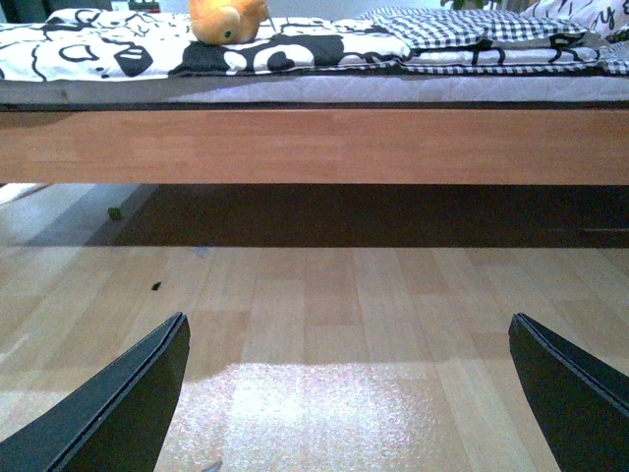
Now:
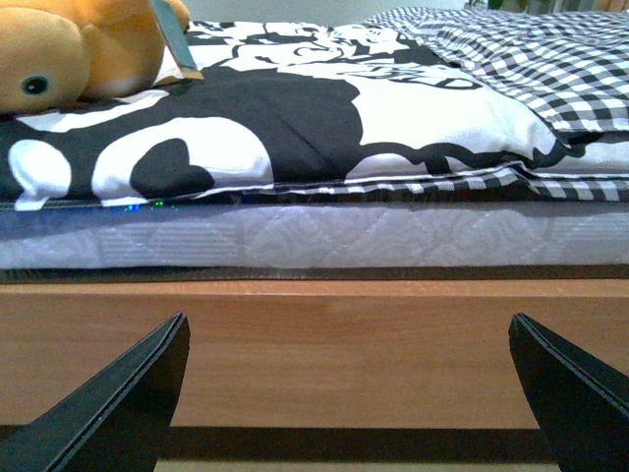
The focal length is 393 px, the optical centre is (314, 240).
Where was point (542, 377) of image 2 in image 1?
on the gripper
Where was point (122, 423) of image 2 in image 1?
on the gripper
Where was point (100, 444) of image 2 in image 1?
on the gripper
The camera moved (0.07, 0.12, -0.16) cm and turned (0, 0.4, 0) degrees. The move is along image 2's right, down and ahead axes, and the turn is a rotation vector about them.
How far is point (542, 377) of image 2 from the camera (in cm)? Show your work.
Same point in image 1: it moves with the camera, so can't triangulate
Depth by eye ~ 8.7 cm
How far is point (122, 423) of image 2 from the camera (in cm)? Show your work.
Same point in image 1: it moves with the camera, so can't triangulate
Depth by eye ~ 7.1 cm
